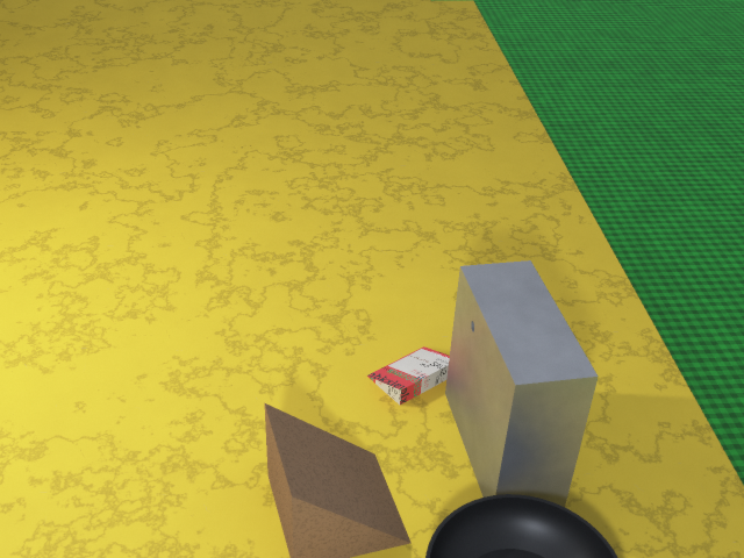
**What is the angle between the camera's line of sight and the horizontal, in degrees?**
Roughly 36°.

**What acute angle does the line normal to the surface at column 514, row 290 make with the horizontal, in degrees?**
Roughly 90°.

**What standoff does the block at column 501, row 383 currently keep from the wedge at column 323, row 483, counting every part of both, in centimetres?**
Roughly 7 cm.

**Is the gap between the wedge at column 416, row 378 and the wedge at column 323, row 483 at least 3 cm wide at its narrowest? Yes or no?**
Yes.

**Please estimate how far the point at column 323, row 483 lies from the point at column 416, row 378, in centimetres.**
Roughly 18 cm.

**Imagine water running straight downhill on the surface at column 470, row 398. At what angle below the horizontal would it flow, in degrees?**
Roughly 90°.

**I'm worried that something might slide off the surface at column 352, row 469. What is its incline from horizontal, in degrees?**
Roughly 42°.

